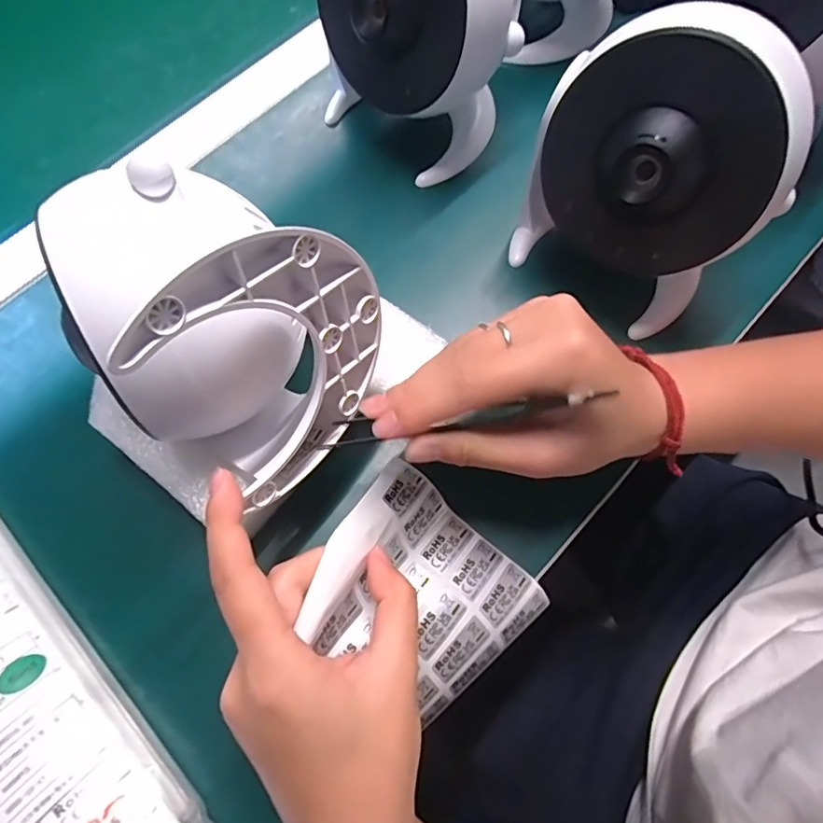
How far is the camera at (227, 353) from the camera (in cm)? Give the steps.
Edge pixels: (35, 220), (357, 410)
Real size ≈ 15.3 cm
Size in the image = √((357 - 35)² + (410 - 220)²) = 374 px
Focal length ≈ 520 px
Distance from the camera = focal length × real size / size in the image = 520 × 15.3 / 374 = 21.3 cm
